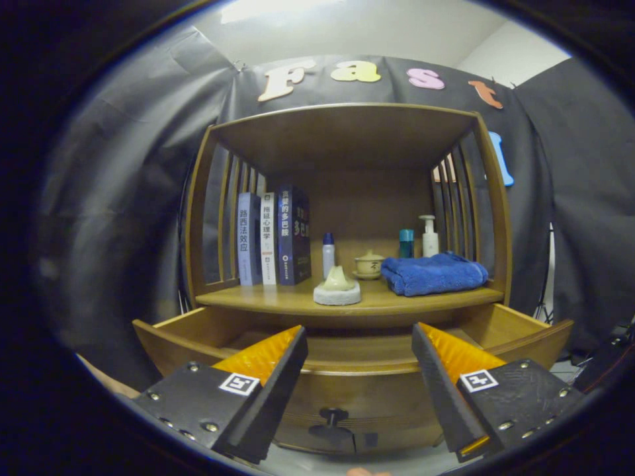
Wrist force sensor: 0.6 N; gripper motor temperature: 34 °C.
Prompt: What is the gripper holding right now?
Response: Nothing; it's empty.

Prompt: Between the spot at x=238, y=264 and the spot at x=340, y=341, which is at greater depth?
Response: the spot at x=238, y=264

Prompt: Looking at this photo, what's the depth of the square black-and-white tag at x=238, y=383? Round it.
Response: about 6 cm

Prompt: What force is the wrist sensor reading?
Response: The wrist force sensor reads 0.6 N.

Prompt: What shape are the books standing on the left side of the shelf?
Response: They are rectangular.

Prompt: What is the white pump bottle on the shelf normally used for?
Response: It is normally used to dispense a liquid or foam, such as soap, by pressing the pump.

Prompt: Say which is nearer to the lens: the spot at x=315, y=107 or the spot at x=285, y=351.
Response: the spot at x=285, y=351

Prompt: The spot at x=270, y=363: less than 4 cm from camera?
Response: nope

